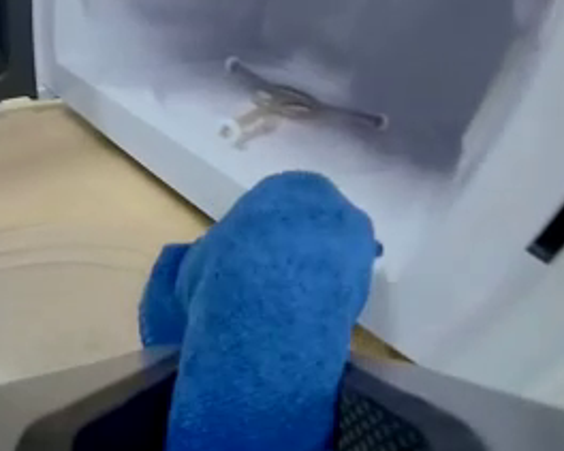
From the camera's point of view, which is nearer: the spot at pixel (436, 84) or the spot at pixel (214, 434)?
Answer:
the spot at pixel (214, 434)
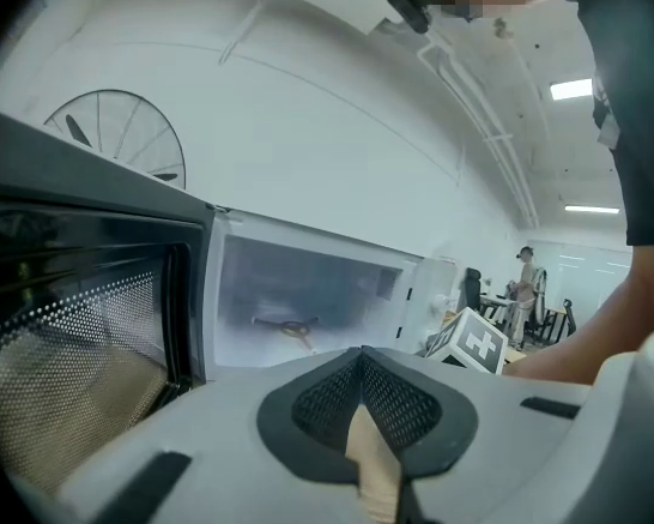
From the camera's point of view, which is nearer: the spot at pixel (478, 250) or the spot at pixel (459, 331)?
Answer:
the spot at pixel (459, 331)
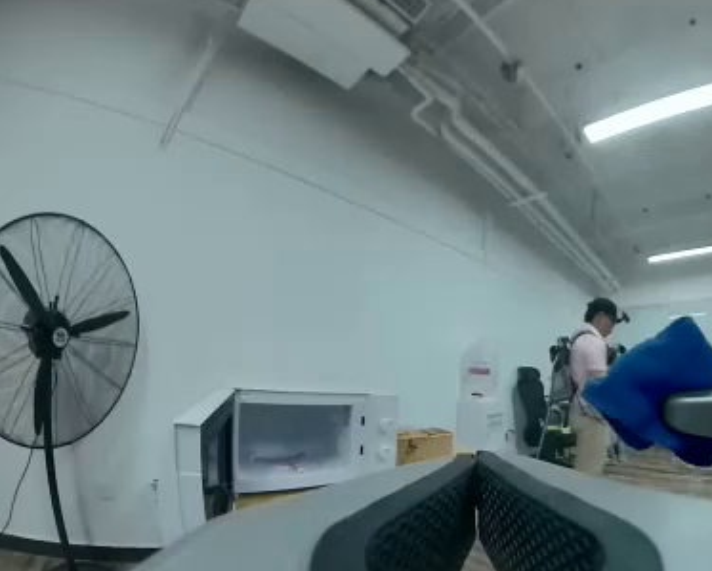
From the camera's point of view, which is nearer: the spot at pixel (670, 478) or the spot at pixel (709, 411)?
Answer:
the spot at pixel (709, 411)
